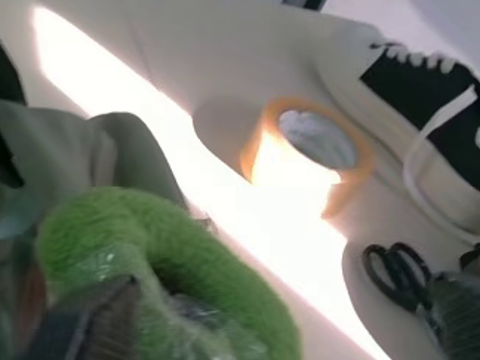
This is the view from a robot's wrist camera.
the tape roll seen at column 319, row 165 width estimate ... 0.093 metres
